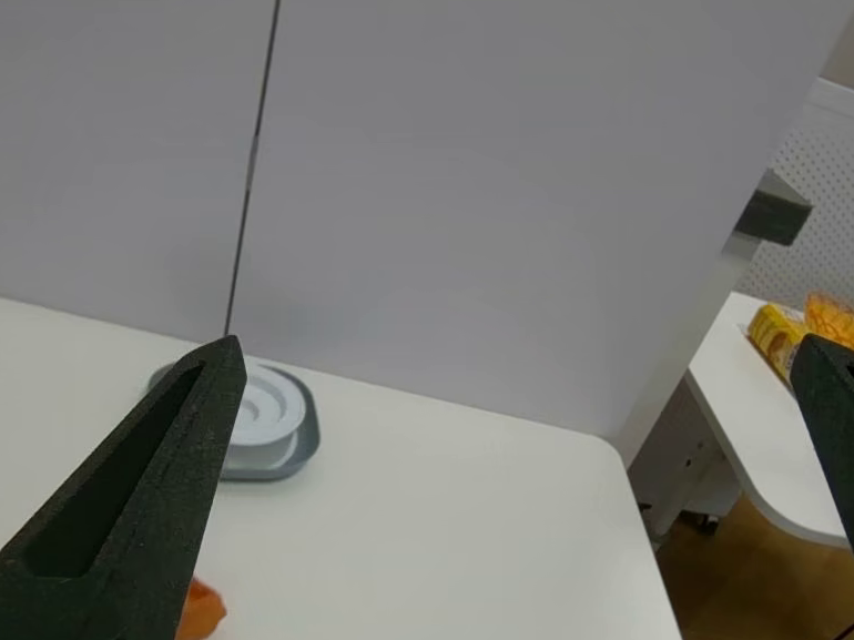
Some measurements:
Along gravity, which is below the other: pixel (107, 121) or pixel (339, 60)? Pixel (107, 121)
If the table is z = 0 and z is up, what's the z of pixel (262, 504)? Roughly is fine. ~0 millimetres
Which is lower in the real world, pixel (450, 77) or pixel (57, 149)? Pixel (57, 149)
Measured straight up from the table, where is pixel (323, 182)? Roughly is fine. ~182 millimetres
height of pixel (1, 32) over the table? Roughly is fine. ~226 millimetres
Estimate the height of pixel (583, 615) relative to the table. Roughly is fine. ~0 millimetres
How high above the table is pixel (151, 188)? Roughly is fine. ~138 millimetres
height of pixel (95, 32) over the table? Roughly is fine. ~245 millimetres
